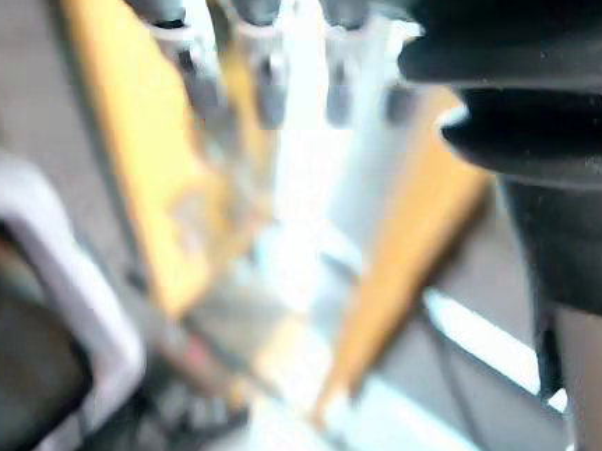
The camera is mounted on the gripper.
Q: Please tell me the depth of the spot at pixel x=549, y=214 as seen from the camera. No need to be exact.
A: About 8 cm from the camera.
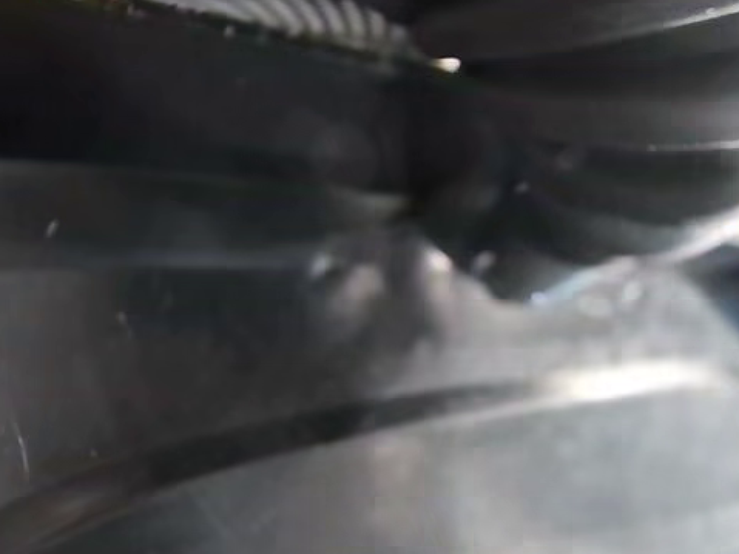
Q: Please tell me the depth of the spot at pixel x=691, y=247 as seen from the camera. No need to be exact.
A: About 7 cm from the camera.
